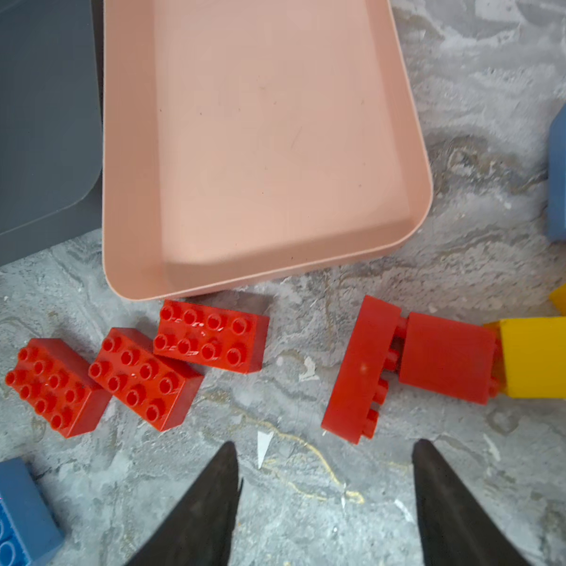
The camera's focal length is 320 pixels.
Q1. Please say whether the pink tray located at (270, 175) appears left or right of the red lego located at (50, 380) in the photo.
A1. right

Q2. If the pink tray located at (270, 175) were slid to the red lego located at (50, 380), which way would it move in the image, down or up?
A2. down

